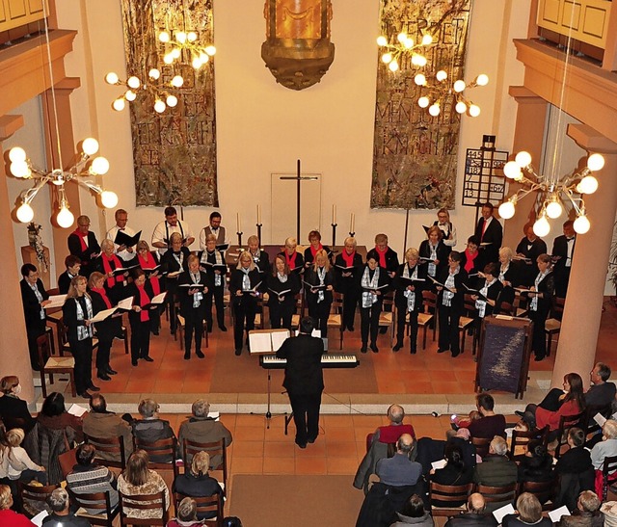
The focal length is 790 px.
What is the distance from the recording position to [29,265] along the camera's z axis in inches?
448

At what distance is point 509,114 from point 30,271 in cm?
882

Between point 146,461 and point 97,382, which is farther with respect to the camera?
point 97,382

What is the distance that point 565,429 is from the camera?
9312 mm

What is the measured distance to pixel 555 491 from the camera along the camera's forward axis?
824 cm

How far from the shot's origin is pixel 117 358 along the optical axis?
487 inches

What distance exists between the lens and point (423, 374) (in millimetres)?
12031

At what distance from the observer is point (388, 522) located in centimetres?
793

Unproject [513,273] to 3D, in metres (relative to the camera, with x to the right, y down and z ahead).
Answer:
(3.10, 0.15, 11.95)

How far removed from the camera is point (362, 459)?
9562 mm

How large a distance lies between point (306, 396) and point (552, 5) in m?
7.27

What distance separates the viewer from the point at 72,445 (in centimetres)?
890

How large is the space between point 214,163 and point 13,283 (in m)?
5.72

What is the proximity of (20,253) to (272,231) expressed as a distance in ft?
15.7

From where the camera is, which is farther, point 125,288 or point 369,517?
point 125,288

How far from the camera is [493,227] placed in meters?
13.7

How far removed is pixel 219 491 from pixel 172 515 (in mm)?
1714

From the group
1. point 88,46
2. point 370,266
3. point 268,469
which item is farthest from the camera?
point 88,46

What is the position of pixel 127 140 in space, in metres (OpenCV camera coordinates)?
(-3.47, -2.37, 15.20)

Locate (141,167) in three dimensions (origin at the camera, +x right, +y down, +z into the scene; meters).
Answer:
(-3.23, -1.86, 15.28)

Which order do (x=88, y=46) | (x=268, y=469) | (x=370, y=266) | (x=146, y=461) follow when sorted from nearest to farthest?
(x=146, y=461) < (x=268, y=469) < (x=370, y=266) < (x=88, y=46)

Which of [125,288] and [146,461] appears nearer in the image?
[146,461]

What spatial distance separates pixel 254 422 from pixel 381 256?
11.4 ft
